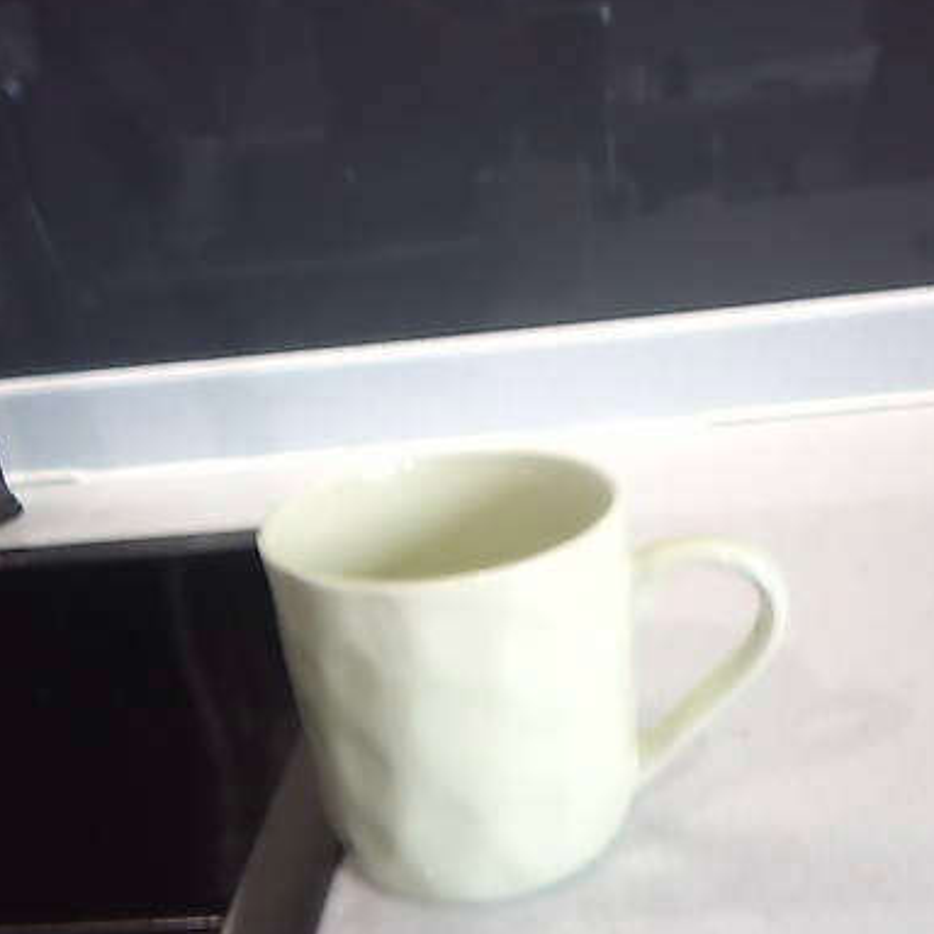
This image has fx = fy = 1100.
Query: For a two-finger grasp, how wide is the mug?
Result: approx. 4.6 in
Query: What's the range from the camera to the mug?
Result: approx. 9.5 in
